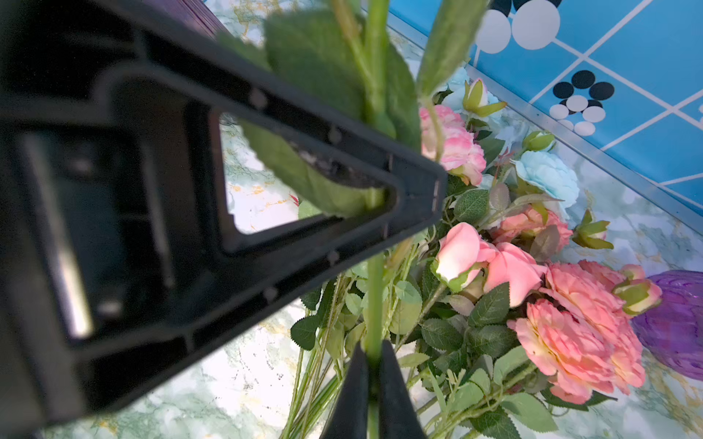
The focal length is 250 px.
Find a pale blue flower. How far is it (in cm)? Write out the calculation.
Pixel: (540, 168)
Edge pixels: (540, 189), (564, 163)
Size in the image = sqrt((564 - 540)^2 + (189 - 163)^2) = 35 px
Actual size: about 3.2 cm
Distance from the camera = focal length * actual size / size in the image = 250 * 3.2 / 35 = 22.9 cm
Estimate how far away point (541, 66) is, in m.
0.342
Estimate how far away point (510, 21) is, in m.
0.326
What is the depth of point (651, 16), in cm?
24.2
